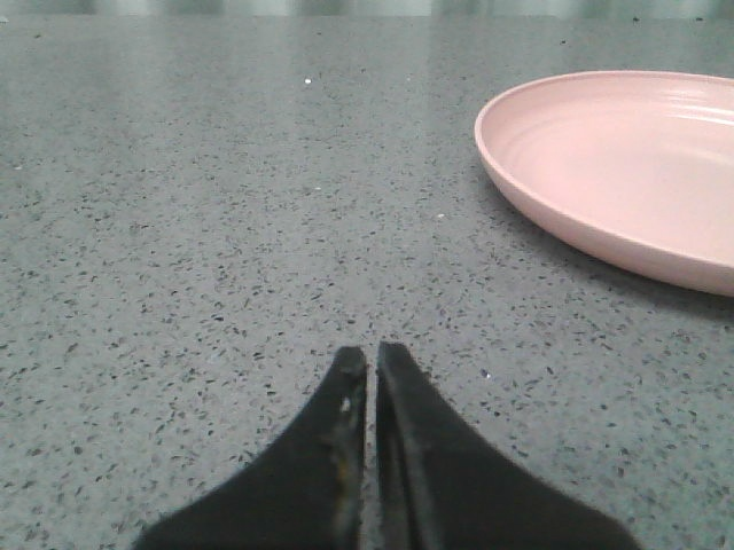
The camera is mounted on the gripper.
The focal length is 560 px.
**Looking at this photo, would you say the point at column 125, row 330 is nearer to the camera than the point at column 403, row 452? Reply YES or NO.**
NO.

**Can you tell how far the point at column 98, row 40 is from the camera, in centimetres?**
Around 50.6 cm.

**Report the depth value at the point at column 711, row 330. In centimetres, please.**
Around 19.4 cm.

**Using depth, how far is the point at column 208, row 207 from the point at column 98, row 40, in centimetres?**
Around 33.9 cm.

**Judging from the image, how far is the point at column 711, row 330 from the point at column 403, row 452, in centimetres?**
Around 16.5 cm.

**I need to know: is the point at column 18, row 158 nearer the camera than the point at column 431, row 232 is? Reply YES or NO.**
NO.

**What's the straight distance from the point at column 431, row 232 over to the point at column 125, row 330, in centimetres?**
Around 12.7 cm.

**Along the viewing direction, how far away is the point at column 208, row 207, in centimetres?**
Around 26.2 cm.

